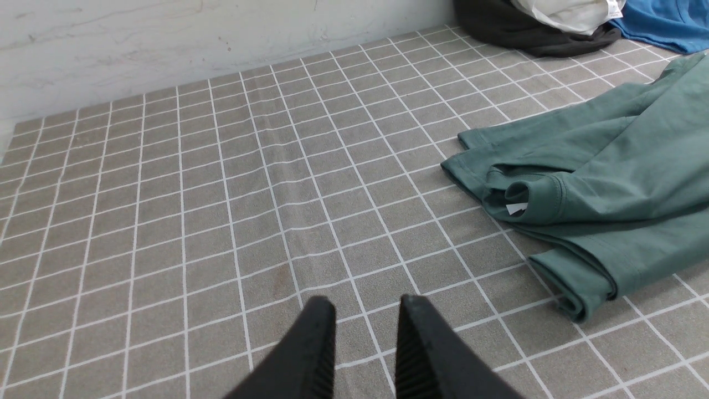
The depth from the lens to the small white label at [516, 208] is 43.4 cm.
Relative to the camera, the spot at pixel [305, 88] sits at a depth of 70.7 cm.
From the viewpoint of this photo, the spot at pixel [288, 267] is 45.0 cm away.
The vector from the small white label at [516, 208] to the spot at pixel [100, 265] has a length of 39.4 cm.
